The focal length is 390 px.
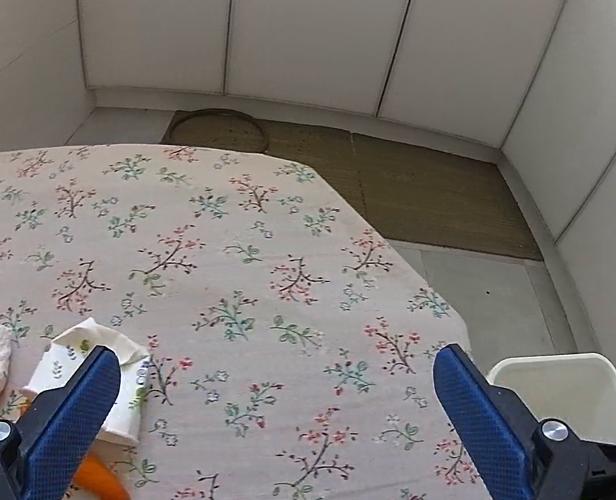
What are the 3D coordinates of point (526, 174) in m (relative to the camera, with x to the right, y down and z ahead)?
(0.586, -0.196, 0.905)

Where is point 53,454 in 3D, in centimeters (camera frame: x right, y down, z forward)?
(-5.4, 4.5, 6.2)

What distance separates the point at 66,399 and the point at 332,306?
0.285m

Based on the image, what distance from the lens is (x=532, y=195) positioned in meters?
0.879

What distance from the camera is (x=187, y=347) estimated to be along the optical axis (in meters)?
0.295

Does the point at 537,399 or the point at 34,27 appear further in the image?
the point at 34,27

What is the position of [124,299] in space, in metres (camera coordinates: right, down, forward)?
(-0.157, 0.044, 0.305)

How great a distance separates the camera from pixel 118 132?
0.895 meters

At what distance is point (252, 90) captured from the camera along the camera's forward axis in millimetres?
922

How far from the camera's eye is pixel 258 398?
10.95 inches

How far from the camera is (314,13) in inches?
30.13

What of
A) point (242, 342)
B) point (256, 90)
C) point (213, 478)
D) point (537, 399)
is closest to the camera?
point (213, 478)

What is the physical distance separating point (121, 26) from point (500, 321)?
42.99 inches

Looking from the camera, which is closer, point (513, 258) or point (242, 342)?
point (242, 342)

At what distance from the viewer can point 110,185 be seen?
37.7 centimetres

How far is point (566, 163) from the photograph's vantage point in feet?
2.440

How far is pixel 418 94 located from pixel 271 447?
0.914m

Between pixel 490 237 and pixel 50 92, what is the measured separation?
110.9 centimetres

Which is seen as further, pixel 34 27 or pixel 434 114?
pixel 434 114

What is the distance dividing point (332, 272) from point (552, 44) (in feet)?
2.985

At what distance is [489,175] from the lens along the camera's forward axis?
41.80 inches

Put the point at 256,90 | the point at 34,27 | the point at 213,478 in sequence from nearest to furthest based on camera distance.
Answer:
the point at 213,478 → the point at 34,27 → the point at 256,90

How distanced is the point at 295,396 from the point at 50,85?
869mm
